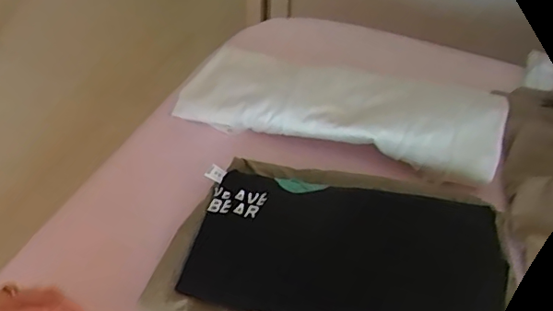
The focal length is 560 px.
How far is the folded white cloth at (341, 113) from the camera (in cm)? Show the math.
Edge pixels: (189, 82), (502, 143)
Physical size ≈ 35.6 cm
Apparent size = √((502 − 189)² + (143 − 82)²) = 319 px
Depth = focal length × physical size / apparent size = 560 × 35.6 / 319 = 62.5 cm
